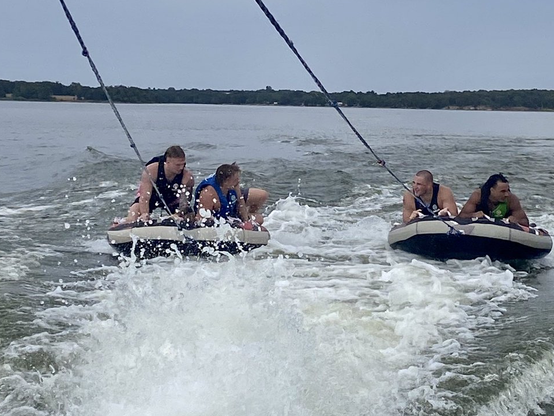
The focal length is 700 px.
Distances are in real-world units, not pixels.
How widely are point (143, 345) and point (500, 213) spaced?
5855 millimetres

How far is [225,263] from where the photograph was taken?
26.2ft

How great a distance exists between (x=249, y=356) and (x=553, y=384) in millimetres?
2192

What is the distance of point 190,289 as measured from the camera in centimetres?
584

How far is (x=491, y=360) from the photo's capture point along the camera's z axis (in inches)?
210

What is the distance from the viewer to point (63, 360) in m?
5.18

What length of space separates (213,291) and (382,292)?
2.19 meters

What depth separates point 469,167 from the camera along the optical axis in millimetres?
19605

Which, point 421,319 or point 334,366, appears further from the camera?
point 421,319

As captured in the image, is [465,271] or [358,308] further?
[465,271]

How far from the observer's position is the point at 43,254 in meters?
8.95

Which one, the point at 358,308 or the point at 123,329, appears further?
the point at 358,308

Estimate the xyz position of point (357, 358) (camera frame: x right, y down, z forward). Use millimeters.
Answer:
(603, 1127, 5258)

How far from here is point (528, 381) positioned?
497cm

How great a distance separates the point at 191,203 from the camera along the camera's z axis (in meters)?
9.35

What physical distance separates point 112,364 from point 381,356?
2.00 m

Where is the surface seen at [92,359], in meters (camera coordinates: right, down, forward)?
(-1.32, 1.09, 5.09)

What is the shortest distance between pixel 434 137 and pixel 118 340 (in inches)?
1109

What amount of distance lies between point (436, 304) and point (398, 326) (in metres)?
0.92

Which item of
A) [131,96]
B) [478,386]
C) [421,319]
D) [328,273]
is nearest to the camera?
[478,386]

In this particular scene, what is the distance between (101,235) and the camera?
411 inches

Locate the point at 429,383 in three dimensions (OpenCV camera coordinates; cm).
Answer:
(107, 123, 488)

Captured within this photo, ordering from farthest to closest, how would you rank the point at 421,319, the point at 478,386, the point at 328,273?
the point at 328,273, the point at 421,319, the point at 478,386
